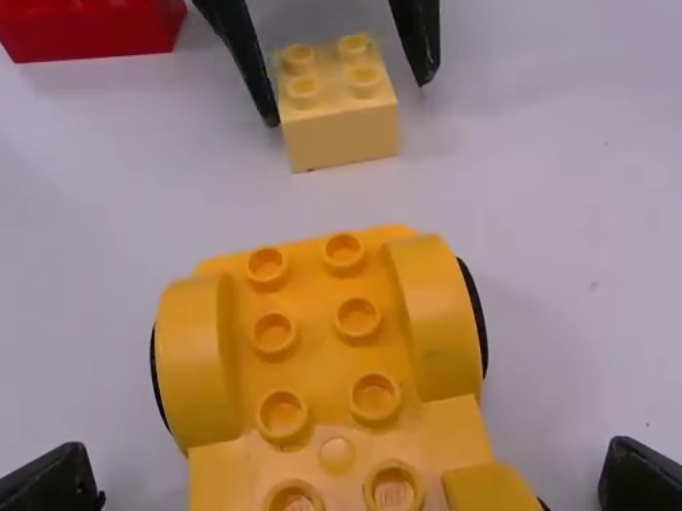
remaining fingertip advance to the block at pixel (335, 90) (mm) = 82
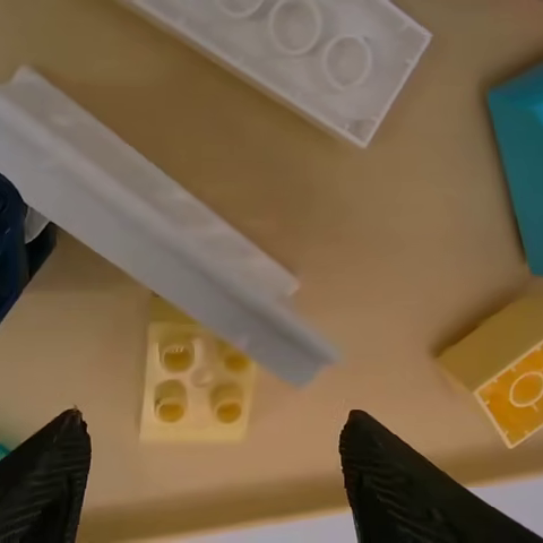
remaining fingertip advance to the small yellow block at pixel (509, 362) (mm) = 42
